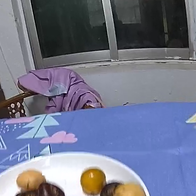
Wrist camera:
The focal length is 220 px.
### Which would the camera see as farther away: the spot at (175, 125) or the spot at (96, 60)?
That would be the spot at (96, 60).

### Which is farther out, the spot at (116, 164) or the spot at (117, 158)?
I'd go with the spot at (117, 158).

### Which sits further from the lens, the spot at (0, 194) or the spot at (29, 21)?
The spot at (29, 21) is further.

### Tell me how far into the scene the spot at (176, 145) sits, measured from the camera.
Around 39.8 cm.

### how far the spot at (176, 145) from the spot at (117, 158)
Around 12.3 cm.

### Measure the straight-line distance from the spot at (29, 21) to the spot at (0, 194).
Straight line: 137.4 cm.

